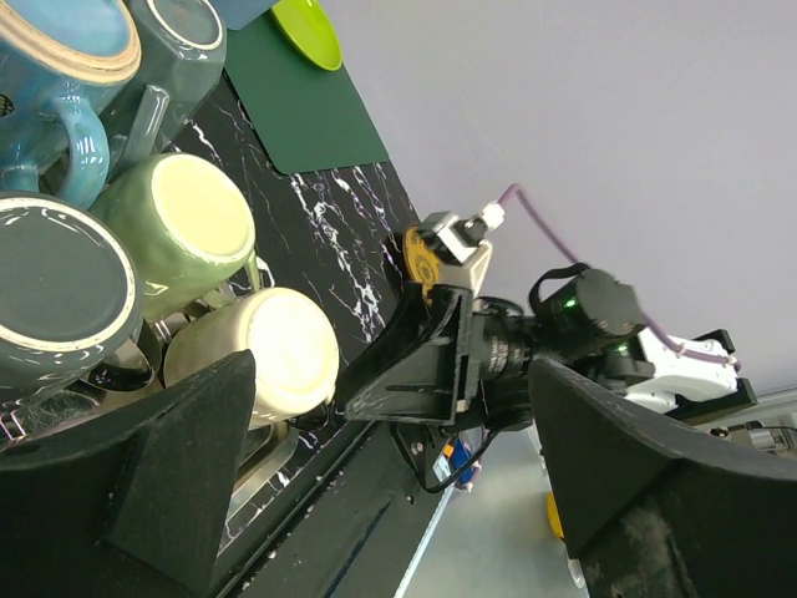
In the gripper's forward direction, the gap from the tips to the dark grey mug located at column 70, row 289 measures 57 millimeters.
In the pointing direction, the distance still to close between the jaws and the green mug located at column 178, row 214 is 130 millimeters.
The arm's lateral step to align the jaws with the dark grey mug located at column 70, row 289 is 142 millimeters to the left.
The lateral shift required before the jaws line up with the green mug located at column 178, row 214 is 123 millimeters to the left.
